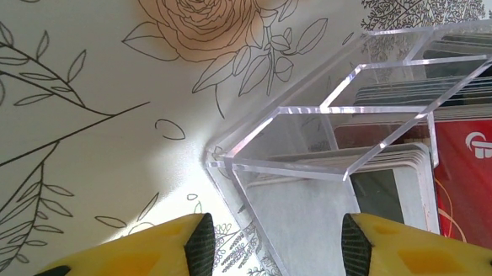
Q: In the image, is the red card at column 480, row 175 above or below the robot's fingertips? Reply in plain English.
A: In the image, the red card at column 480, row 175 is above the robot's fingertips.
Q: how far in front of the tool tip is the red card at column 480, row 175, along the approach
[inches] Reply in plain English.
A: The remaining forward travel before the fingers are even with the red card at column 480, row 175 is 0.6 inches.
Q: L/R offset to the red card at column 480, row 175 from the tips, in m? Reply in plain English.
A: For the fingers to line up with the red card at column 480, row 175, the hand should shift 0.066 metres to the right.
